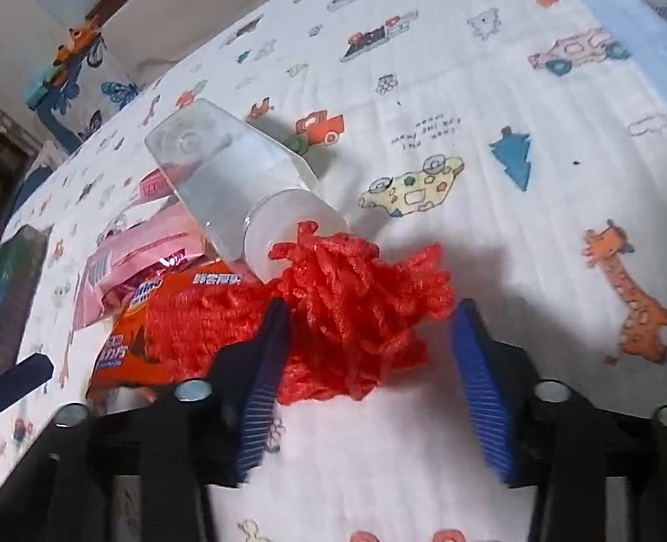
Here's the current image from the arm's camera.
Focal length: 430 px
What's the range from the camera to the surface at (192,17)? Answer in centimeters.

90.7 centimeters

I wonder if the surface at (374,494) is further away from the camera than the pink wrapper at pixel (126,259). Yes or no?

no

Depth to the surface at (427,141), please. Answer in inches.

7.3 inches

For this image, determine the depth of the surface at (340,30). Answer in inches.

10.9 inches

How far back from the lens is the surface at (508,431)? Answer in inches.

2.8 inches

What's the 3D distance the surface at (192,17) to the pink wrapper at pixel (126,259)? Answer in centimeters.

94.7 centimeters

